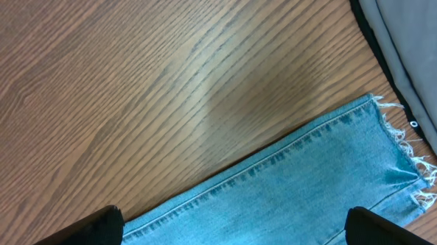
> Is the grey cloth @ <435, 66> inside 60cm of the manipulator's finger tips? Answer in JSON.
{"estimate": true}
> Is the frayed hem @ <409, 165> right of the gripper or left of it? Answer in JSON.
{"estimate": "right"}
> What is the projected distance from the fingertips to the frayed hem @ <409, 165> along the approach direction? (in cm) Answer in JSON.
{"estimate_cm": 16.3}
